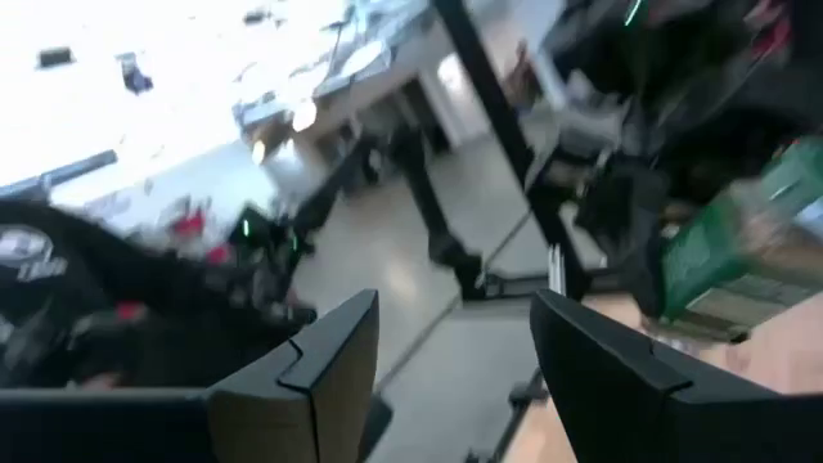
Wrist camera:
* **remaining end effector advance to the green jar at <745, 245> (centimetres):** 5.5
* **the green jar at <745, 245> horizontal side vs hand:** right
